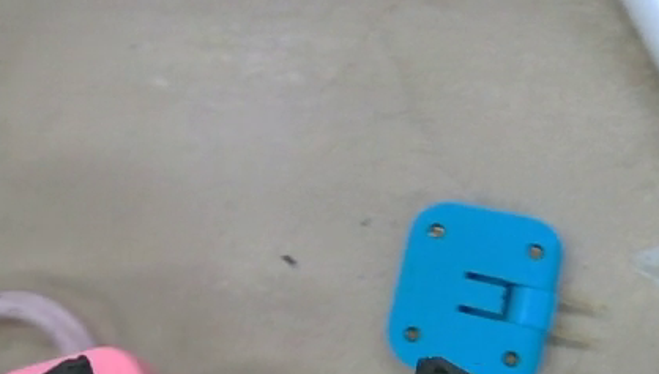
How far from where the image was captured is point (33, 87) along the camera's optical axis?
13.03 inches

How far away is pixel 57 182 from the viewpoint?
318 mm

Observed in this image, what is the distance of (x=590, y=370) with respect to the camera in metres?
0.257

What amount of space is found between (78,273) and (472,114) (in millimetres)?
188

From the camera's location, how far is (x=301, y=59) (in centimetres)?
30.5

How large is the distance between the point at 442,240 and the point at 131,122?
154 mm

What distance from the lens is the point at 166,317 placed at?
294mm

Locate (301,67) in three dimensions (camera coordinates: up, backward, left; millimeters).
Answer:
(52, -304, 13)

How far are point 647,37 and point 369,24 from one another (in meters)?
0.106

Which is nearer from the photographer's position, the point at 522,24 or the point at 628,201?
the point at 628,201

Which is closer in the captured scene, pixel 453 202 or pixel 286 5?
pixel 453 202

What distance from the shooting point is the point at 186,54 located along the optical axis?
317mm

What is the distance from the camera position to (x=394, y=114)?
292mm

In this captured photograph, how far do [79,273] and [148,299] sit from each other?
0.124ft

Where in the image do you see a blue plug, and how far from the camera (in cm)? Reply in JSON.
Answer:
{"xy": [476, 292], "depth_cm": 25.5}

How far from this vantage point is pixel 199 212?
0.301 metres

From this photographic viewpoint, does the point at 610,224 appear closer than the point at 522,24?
Yes

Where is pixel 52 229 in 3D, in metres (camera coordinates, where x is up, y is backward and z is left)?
(-0.020, -0.313, 0.132)
